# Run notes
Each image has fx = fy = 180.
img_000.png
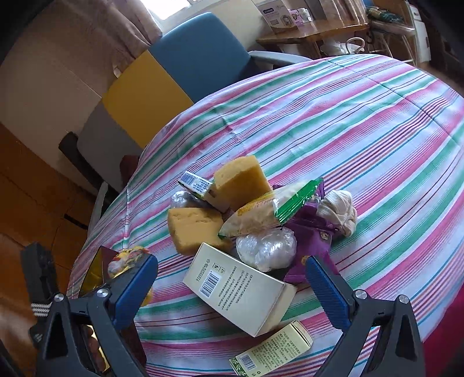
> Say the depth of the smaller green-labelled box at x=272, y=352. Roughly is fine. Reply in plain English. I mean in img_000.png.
11 cm from the camera.
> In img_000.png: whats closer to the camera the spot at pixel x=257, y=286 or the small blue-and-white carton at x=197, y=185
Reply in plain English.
It's the spot at pixel x=257, y=286.
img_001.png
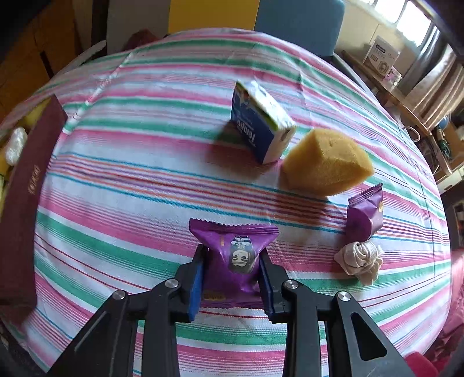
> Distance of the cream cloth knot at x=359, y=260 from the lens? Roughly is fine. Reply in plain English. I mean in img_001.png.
Approximately 11 cm.
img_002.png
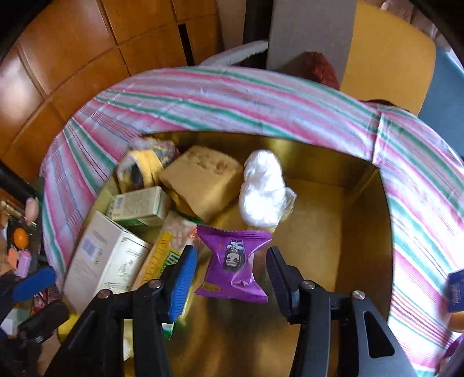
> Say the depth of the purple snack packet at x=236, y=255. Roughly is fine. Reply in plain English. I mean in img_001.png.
It's roughly 10 cm from the lens.
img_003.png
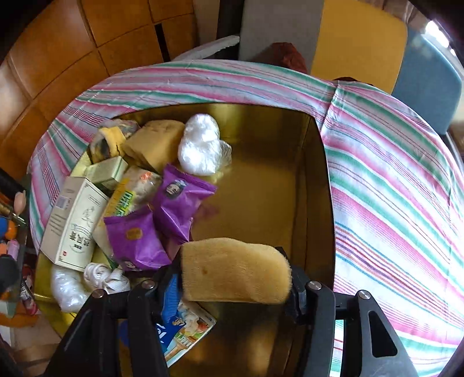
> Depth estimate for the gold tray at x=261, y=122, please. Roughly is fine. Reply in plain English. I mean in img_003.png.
18 cm, roughly.
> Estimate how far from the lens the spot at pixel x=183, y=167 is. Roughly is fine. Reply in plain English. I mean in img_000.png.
It's 38 cm away.
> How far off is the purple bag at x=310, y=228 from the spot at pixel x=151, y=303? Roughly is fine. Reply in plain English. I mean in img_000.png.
Somewhere around 27 cm.
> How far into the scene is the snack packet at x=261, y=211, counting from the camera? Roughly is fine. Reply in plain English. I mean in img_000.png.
Looks like 15 cm.
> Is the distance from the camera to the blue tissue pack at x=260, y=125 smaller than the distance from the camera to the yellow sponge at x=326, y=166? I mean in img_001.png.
Nope
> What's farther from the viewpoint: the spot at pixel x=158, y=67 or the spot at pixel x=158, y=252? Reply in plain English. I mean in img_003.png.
That would be the spot at pixel x=158, y=67.
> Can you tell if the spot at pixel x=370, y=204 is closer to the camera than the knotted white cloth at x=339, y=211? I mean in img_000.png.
Nope
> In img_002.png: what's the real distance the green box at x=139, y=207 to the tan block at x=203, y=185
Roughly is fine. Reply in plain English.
Close to 7 cm.
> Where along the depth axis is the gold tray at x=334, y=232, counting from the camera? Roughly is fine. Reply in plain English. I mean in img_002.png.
Approximately 16 cm.
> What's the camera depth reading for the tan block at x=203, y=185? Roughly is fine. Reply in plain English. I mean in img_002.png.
It's 15 cm away.
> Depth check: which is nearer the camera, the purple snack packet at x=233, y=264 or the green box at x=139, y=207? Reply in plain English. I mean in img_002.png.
The closer one is the purple snack packet.
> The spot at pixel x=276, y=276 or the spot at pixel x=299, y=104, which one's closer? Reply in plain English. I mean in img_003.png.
The nearer one is the spot at pixel x=276, y=276.
